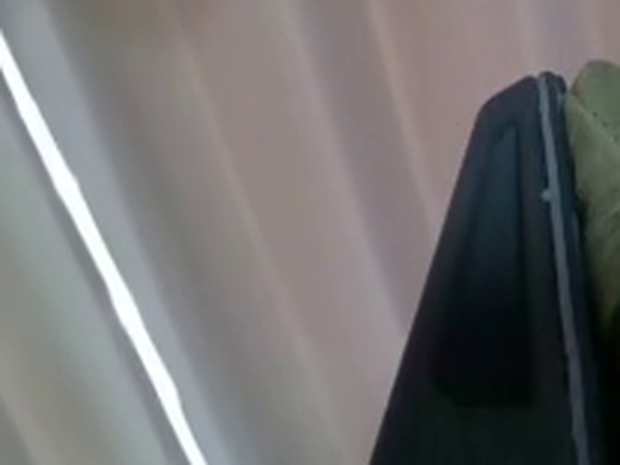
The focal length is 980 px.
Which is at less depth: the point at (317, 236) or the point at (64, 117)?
point at (64, 117)

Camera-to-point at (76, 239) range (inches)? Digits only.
31.2

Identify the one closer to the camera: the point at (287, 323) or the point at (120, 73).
point at (120, 73)

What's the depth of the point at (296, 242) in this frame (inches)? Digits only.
33.7

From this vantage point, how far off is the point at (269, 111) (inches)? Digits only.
30.9

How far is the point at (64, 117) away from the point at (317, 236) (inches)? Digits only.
9.1

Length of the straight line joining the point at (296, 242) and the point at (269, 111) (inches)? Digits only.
5.1

